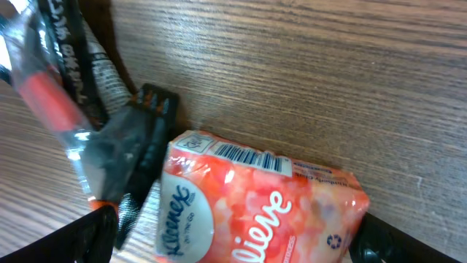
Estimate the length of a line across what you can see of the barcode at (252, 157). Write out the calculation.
True size ≈ 3.0 cm
Edges: (213, 147), (290, 167)
Apparent size = √((290 - 213)² + (167 - 147)²) = 80 px
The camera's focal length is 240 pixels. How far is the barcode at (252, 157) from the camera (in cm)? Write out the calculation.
Distance from the camera = focal length × true size / apparent size = 240 × 3.0 / 80 = 9.0 cm
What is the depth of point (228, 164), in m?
0.082
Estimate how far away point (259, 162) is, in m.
0.085
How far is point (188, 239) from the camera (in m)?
0.087
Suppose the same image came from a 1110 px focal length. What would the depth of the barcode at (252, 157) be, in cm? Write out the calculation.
Distance from the camera = focal length × true size / apparent size = 1110 × 3.0 / 80 = 41.6 cm
